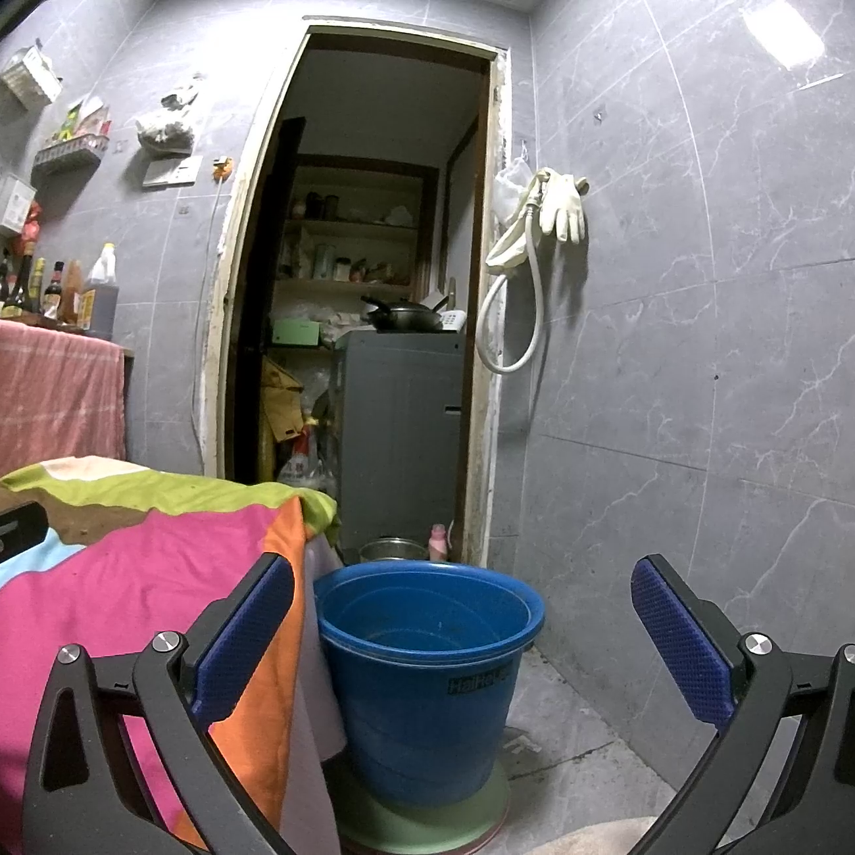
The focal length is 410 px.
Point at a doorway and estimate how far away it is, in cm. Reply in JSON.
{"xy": [379, 155], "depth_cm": 197.8}
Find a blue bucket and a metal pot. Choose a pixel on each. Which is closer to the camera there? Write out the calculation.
Blue bucket: pixel (426, 642), depth ≈ 54.3 cm
Metal pot: pixel (404, 316), depth ≈ 153.6 cm
Depths: 54.3 < 153.6
Closer: blue bucket
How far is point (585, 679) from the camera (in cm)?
75.3
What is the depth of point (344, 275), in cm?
210.7
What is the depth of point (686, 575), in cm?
54.2
